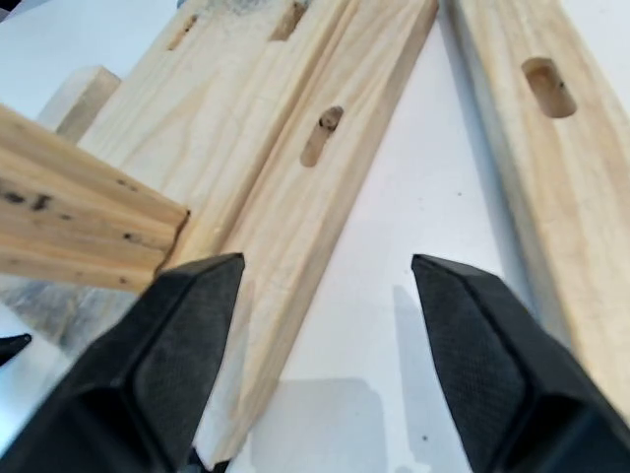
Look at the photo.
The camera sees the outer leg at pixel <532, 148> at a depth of 108mm.
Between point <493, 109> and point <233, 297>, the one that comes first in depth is point <233, 297>.
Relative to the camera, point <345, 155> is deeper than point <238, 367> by 20mm.
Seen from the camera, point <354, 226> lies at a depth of 134mm.
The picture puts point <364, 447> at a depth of 104mm.
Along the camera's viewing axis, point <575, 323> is 84mm out.
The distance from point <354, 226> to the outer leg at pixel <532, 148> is 71mm.
